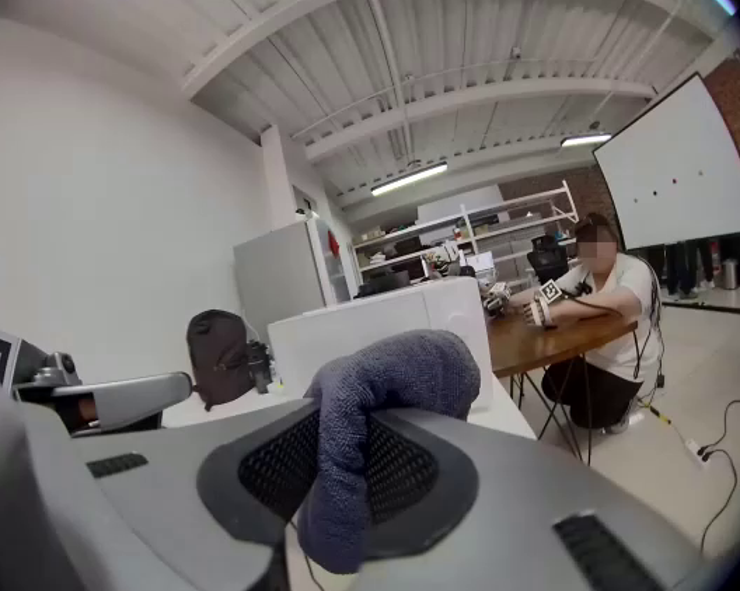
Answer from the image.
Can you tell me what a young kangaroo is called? A joey
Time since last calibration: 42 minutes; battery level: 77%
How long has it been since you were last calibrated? I was last calibrated 42 minutes ago.
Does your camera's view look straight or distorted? The view is strongly distorted, with straight lines bending like in a fisheye lens.
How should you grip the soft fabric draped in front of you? Pinch a fold, then lift gently
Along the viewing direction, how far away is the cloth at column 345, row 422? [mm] The scene depth at the cloth at column 345, row 422 is 88 millimetres.
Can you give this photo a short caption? A person crouches beside a wooden table in a bright, white-walled workspace.
